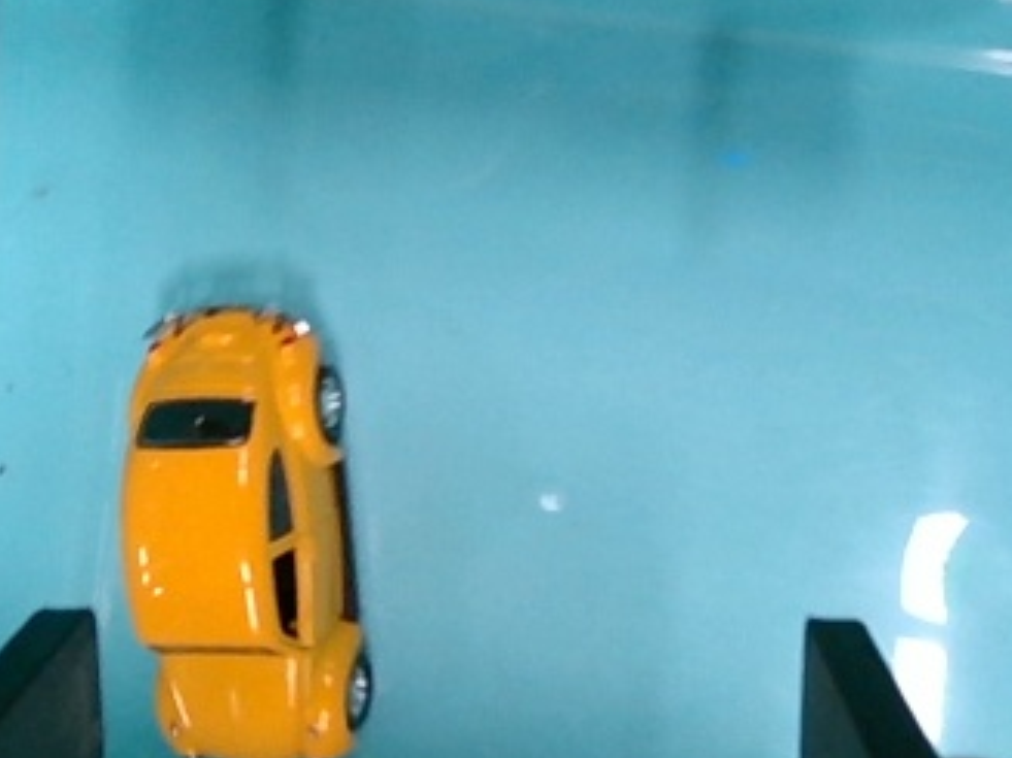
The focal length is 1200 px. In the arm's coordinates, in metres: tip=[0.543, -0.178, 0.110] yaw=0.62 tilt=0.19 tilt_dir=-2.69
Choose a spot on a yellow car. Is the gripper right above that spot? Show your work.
Yellow car: at (233, 499)
Where the gripper would land: (579, 428)
Gap right in the picture ≈ -0.068 m
Gap up in the picture ≈ -0.007 m
Picture right, in the arm's axes = (cos(yaw), sin(yaw)) = (cos(0.62), sin(0.62)) = (0.814, 0.581)
Picture up, in the arm's axes = (-sin(yaw), cos(yaw)) = (-0.581, 0.814)
Move = gap right * picture right + gap up * picture up = -0.068 * (0.814, 0.581) + (-0.007) * (-0.581, 0.814) = (-0.051, -0.045) m
New position = tip + move = (0.543, -0.178) + (-0.051, -0.045) = (0.492, -0.223) m
Distance to move = sqrt((-0.051)^2 + (-0.045)^2) = 0.068 m
Lined up (within 0.02 m)? 0.068 >= 0.02, so no
